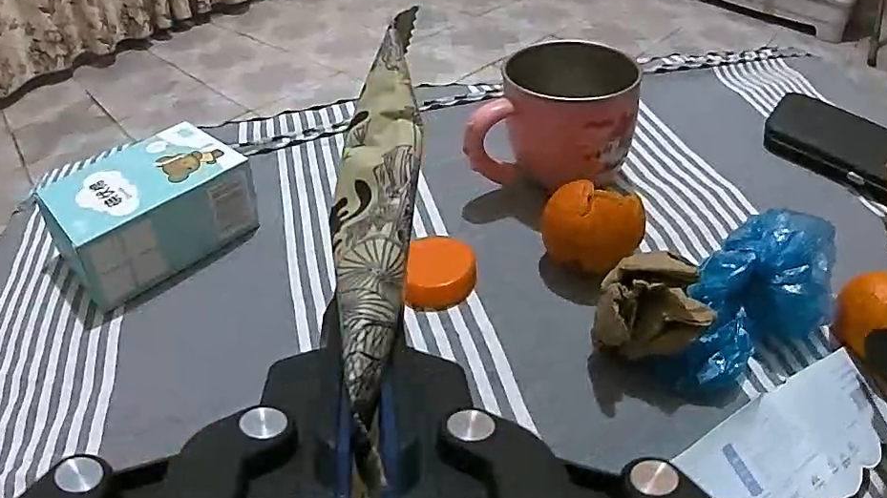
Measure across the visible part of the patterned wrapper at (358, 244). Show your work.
True size ≈ 1.4 cm
Edges: (331, 241), (407, 250)
Apparent size = sqrt((407 - 331)^2 + (250 - 241)^2) = 77 px
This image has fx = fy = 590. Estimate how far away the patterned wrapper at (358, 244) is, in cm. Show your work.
Depth = focal length * true size / apparent size = 590 * 1.4 / 77 = 10.7 cm
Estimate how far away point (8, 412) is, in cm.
21.8
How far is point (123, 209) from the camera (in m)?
0.28
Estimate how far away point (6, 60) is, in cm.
181.2
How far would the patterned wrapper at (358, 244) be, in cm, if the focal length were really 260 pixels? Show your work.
Depth = focal length * true size / apparent size = 260 * 1.4 / 77 = 4.7 cm
